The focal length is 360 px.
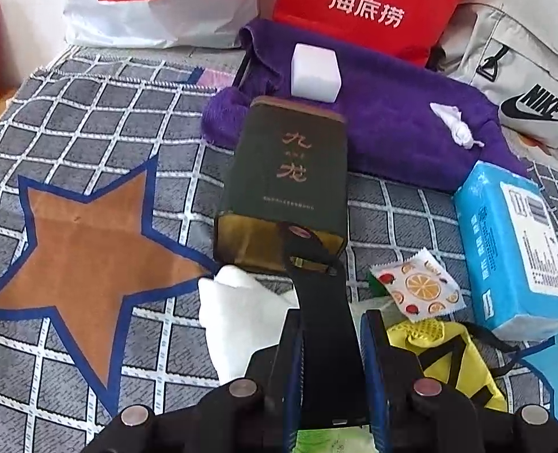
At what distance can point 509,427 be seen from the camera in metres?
0.056

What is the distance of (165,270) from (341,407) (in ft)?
0.552

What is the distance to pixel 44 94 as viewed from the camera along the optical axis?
0.979 ft

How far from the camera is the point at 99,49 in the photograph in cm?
36.1

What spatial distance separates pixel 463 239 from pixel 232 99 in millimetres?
247

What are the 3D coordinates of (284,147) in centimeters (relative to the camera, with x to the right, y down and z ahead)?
(0.3, -5.3, 23.5)

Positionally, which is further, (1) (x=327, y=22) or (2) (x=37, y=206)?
(1) (x=327, y=22)

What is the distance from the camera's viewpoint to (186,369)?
7.78 inches

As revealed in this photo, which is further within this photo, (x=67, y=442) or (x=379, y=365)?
(x=67, y=442)

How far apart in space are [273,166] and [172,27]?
254 mm

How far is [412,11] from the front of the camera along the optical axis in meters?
0.371

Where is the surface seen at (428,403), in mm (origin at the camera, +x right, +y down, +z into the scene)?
(31, 38, 64)

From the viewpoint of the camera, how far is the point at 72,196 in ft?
0.808

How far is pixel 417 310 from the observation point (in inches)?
8.78

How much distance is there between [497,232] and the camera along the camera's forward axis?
24.8 cm

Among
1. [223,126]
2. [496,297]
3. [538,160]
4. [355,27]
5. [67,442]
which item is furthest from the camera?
[538,160]

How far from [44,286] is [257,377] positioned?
20.1cm
